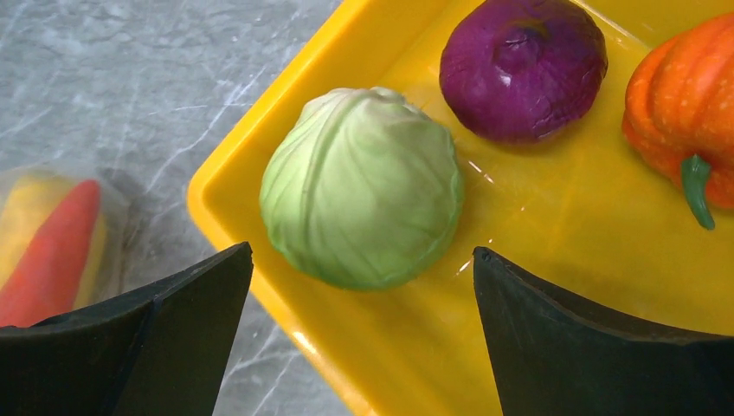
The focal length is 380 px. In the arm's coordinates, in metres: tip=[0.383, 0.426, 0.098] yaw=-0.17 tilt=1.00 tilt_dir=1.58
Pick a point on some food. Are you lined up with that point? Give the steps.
Food: at (363, 191)
Where the gripper would land if it went straight down: (363, 253)
Gap right in the picture ≈ 0.002 m
Gap up in the picture ≈ 0.025 m
Picture right, in the arm's axes = (cos(yaw), sin(yaw)) = (cos(-0.17), sin(-0.17)) = (0.986, -0.169)
Picture up, in the arm's axes = (-sin(yaw), cos(yaw)) = (0.169, 0.986)
Move = gap right × picture right + gap up × picture up = 0.002 × (0.986, -0.169) + 0.025 × (0.169, 0.986) = (0.006, 0.024) m
New position = tip + move = (0.383, 0.426) + (0.006, 0.024) = (0.389, 0.450) m
Distance to move = √(0.006² + 0.024²) = 0.025 m
Lined up (within 0.02 m)? 0.025 ≥ 0.02, so no
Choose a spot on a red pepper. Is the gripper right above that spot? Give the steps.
Red pepper: at (39, 290)
Where the gripper would land if it went straight down: (363, 253)
Gap right in the picture ≈ -0.201 m
Gap up in the picture ≈ -0.022 m
Picture right, in the arm's axes = (cos(yaw), sin(yaw)) = (cos(-0.17), sin(-0.17)) = (0.986, -0.169)
Picture up, in the arm's axes = (-sin(yaw), cos(yaw)) = (0.169, 0.986)
Move = gap right × picture right + gap up × picture up = -0.201 × (0.986, -0.169) + (-0.022) × (0.169, 0.986) = (-0.202, 0.012) m
New position = tip + move = (0.383, 0.426) + (-0.202, 0.012) = (0.181, 0.438) m
Distance to move = √((-0.202)² + 0.012²) = 0.202 m
Lined up (within 0.02 m)? 0.202 ≥ 0.02, so no
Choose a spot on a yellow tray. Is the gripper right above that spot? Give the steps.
Yellow tray: at (572, 208)
Where the gripper would land if it went straight down: (363, 253)
Gap right in the picture ≈ 0.095 m
Gap up in the picture ≈ 0.023 m
Picture right, in the arm's axes = (cos(yaw), sin(yaw)) = (cos(-0.17), sin(-0.17)) = (0.986, -0.169)
Picture up, in the arm's axes = (-sin(yaw), cos(yaw)) = (0.169, 0.986)
Move = gap right × picture right + gap up × picture up = 0.095 × (0.986, -0.169) + 0.023 × (0.169, 0.986) = (0.098, 0.007) m
New position = tip + move = (0.383, 0.426) + (0.098, 0.007) = (0.481, 0.433) m
Distance to move = √(0.098² + 0.007²) = 0.098 m
Lined up (within 0.02 m)? 0.098 ≥ 0.02, so no
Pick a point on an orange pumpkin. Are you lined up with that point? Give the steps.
Orange pumpkin: at (679, 97)
Where the gripper would land if it went straight down: (363, 253)
Gap right in the picture ≈ 0.120 m
Gap up in the picture ≈ 0.058 m
Picture right, in the arm's axes = (cos(yaw), sin(yaw)) = (cos(-0.17), sin(-0.17)) = (0.986, -0.169)
Picture up, in the arm's axes = (-sin(yaw), cos(yaw)) = (0.169, 0.986)
Move = gap right × picture right + gap up × picture up = 0.120 × (0.986, -0.169) + 0.058 × (0.169, 0.986) = (0.128, 0.037) m
New position = tip + move = (0.383, 0.426) + (0.128, 0.037) = (0.511, 0.463) m
Distance to move = √(0.128² + 0.037²) = 0.133 m
Lined up (within 0.02 m)? 0.133 ≥ 0.02, so no
